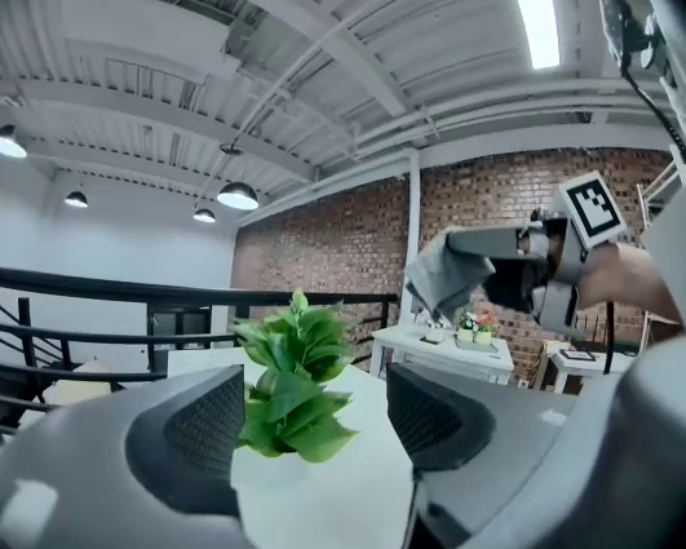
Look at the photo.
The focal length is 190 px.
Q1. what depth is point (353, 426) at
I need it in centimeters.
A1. About 39 centimeters.

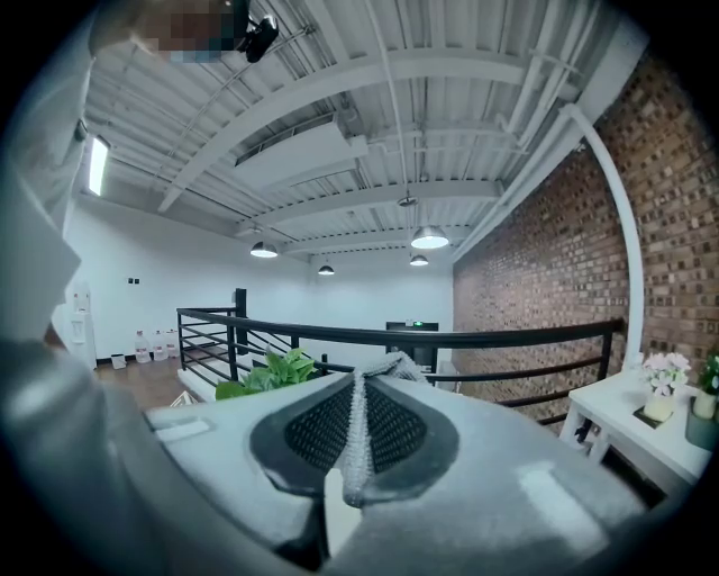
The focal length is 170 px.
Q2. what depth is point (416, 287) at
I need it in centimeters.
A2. About 569 centimeters.

